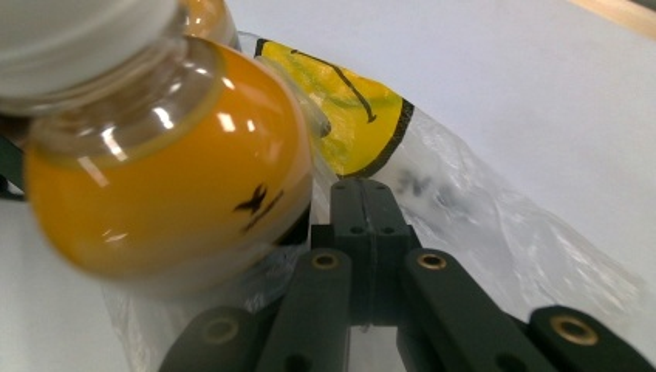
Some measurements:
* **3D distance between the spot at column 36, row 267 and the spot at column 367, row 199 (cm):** 23
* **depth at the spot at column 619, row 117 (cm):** 21
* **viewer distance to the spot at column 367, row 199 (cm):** 10
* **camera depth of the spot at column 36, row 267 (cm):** 21
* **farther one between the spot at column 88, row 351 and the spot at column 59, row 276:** spot at column 59, row 276
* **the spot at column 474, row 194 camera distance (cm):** 19
